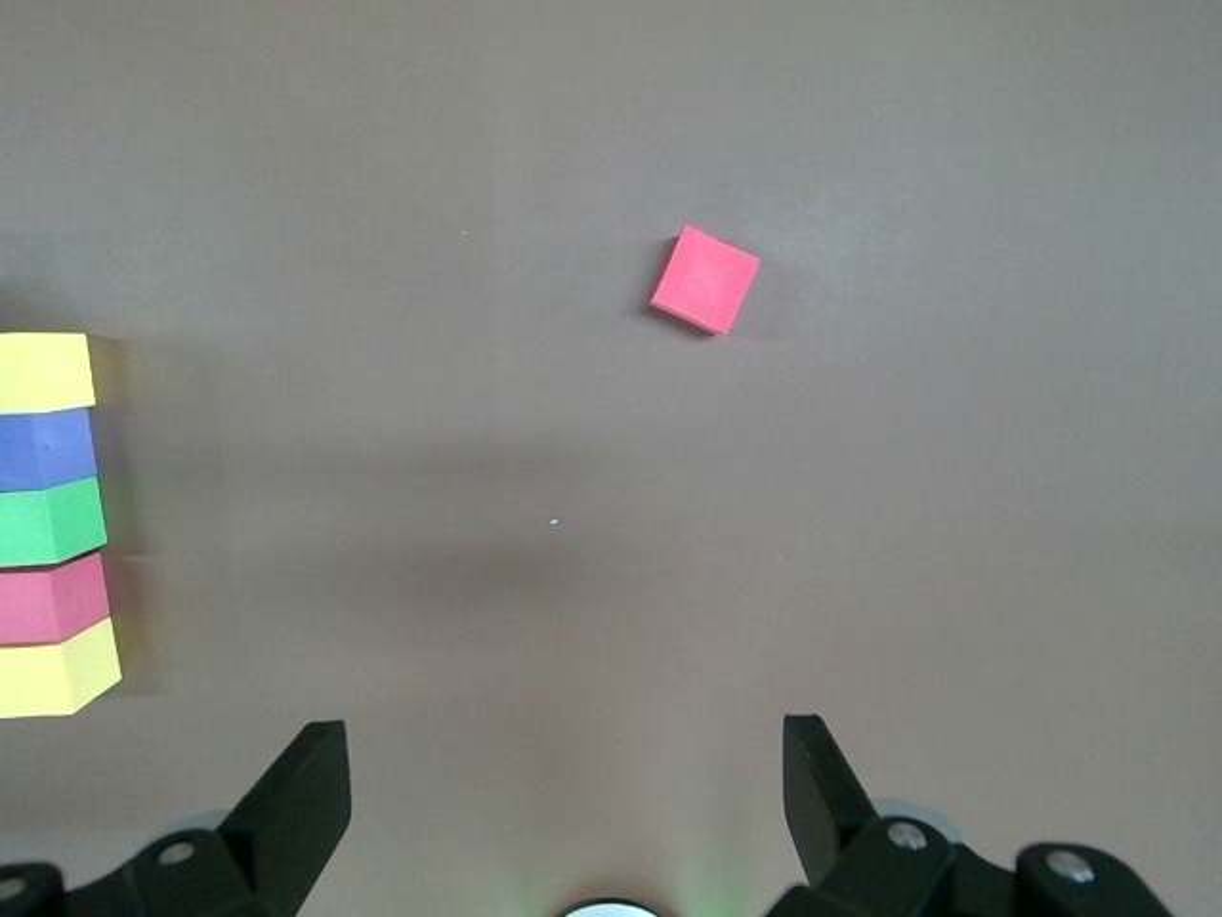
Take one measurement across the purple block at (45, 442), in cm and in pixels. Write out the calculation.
Actual size ≈ 5.8 cm
Opposite edges: (43, 413), (49, 488)
Apparent size = √((49 - 43)² + (488 - 413)²) = 75 px
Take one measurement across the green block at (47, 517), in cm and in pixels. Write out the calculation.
Actual size ≈ 5.6 cm
Opposite edges: (43, 492), (55, 561)
Apparent size = √((55 - 43)² + (561 - 492)²) = 70 px
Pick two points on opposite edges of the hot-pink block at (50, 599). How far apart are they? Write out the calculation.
Actual size ≈ 6.2 cm
Opposite edges: (44, 567), (58, 642)
Apparent size = √((58 - 44)² + (642 - 567)²) = 76 px
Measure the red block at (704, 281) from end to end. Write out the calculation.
Actual size ≈ 6.1 cm
Opposite edges: (687, 319), (723, 243)
Apparent size = √((723 - 687)² + (319 - 243)²) = 84 px
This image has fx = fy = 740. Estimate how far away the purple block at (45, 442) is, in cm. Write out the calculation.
Distance = focal length × actual size / apparent size = 740 × 5.8 / 75 = 57.2 cm
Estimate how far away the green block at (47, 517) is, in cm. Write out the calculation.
Distance = focal length × actual size / apparent size = 740 × 5.6 / 70 = 59.2 cm
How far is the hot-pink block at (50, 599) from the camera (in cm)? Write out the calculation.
Distance = focal length × actual size / apparent size = 740 × 6.2 / 76 = 60.4 cm
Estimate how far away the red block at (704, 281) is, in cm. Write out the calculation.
Distance = focal length × actual size / apparent size = 740 × 6.1 / 84 = 53.7 cm
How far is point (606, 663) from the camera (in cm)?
65.4
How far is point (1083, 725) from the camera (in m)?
0.662
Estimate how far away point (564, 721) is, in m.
0.664
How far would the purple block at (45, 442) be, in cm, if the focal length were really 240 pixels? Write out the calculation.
Distance = focal length × actual size / apparent size = 240 × 5.8 / 75 = 18.6 cm
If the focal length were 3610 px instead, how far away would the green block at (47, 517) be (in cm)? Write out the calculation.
Distance = focal length × actual size / apparent size = 3610 × 5.6 / 70 = 288.8 cm
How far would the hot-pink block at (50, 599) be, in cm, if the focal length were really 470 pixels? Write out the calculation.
Distance = focal length × actual size / apparent size = 470 × 6.2 / 76 = 38.3 cm
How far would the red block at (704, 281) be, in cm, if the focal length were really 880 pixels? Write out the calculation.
Distance = focal length × actual size / apparent size = 880 × 6.1 / 84 = 63.9 cm
